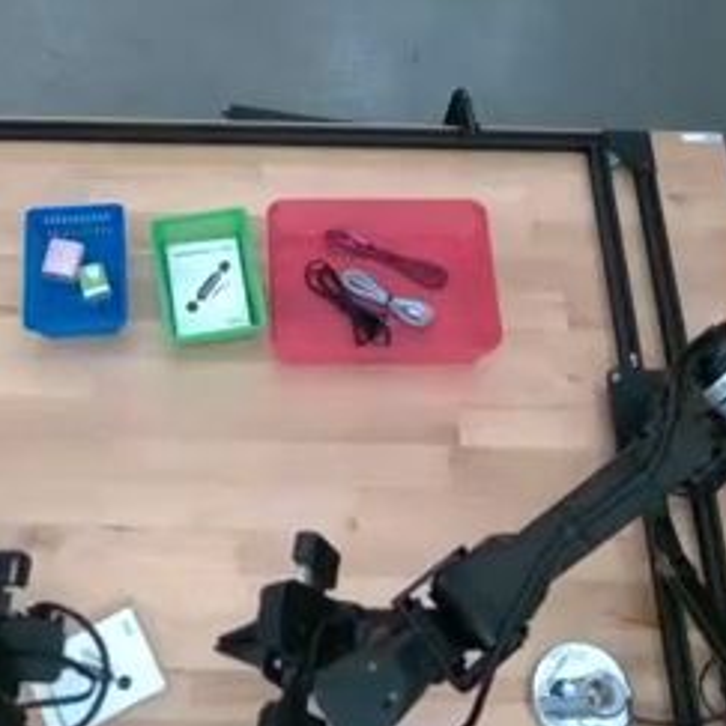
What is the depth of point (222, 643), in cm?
82.9
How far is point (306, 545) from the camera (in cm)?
81.4
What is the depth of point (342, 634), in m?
0.748
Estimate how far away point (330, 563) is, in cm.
82.2
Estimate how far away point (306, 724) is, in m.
0.745
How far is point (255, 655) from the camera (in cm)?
79.5
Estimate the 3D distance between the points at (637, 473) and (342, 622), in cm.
25.8
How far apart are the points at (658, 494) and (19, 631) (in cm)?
52.2
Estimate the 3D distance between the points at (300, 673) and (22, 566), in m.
0.293
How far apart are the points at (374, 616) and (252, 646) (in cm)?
11.9
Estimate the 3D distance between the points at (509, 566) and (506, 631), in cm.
4.6
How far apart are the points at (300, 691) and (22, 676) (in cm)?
23.2
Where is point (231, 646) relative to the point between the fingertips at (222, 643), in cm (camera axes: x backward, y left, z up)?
1.8, -0.8, 0.4
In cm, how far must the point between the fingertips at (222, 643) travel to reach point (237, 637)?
2.4
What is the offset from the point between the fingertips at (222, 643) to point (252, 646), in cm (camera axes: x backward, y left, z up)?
3.4, -2.6, 1.0
